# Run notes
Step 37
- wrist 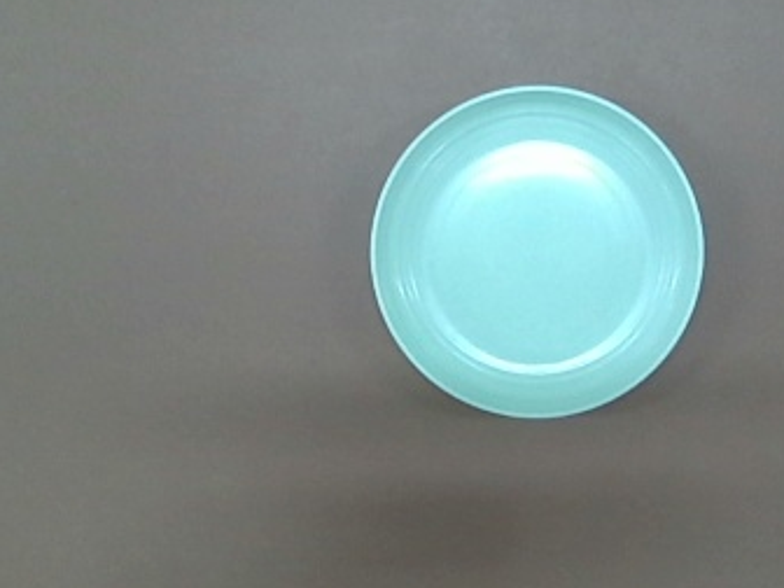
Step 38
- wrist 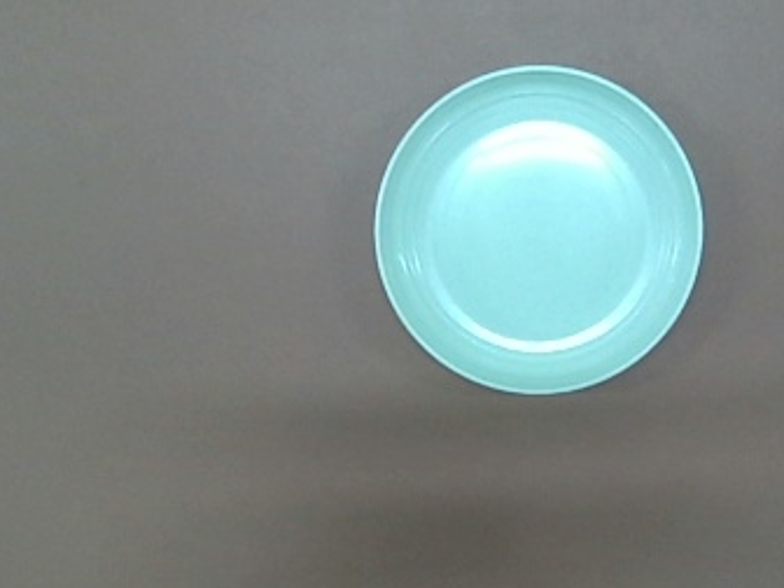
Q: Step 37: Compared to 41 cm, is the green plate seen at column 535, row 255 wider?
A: Nope
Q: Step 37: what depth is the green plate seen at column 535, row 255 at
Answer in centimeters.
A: 55.8 cm
